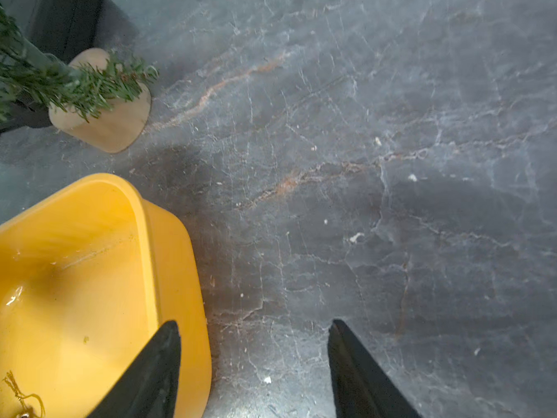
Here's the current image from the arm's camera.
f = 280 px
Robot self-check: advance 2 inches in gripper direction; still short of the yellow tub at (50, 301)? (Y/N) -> Y
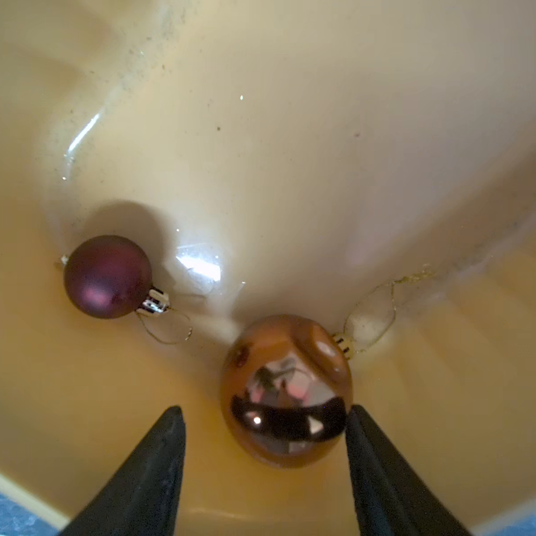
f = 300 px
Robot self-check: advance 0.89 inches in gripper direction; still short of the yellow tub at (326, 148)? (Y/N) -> Y
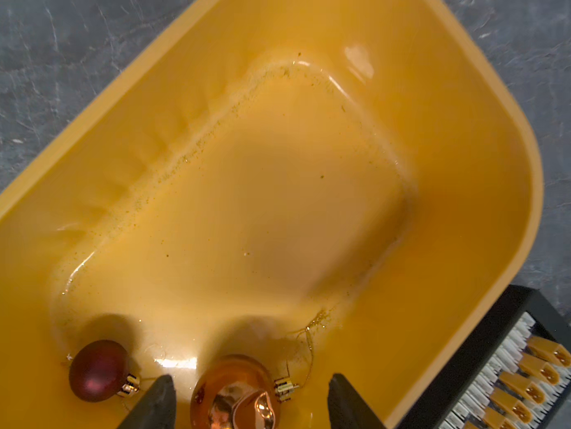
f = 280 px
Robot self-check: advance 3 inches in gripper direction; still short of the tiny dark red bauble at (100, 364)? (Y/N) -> N
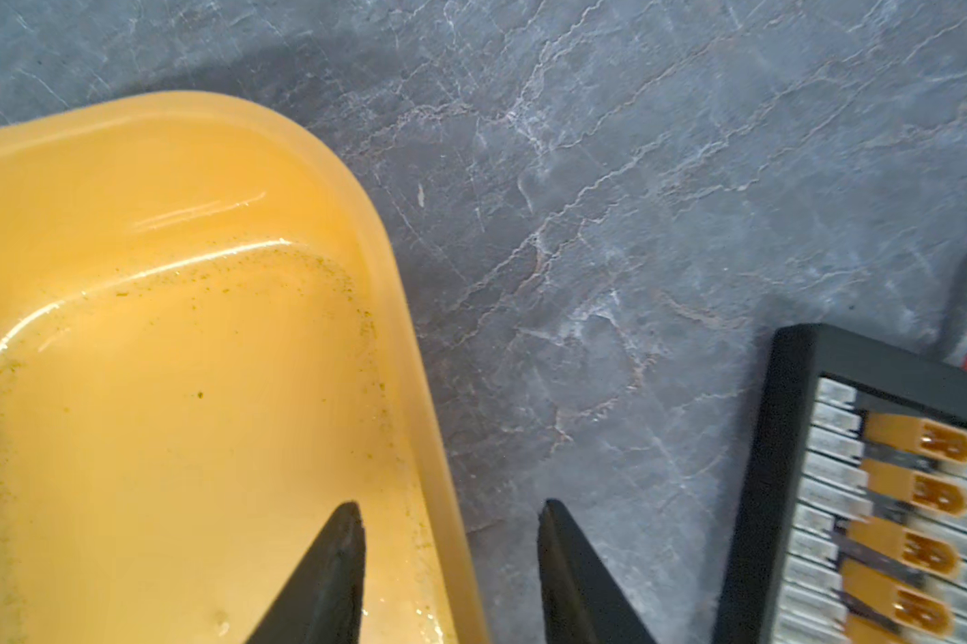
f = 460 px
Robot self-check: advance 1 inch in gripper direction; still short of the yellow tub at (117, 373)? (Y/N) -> Y
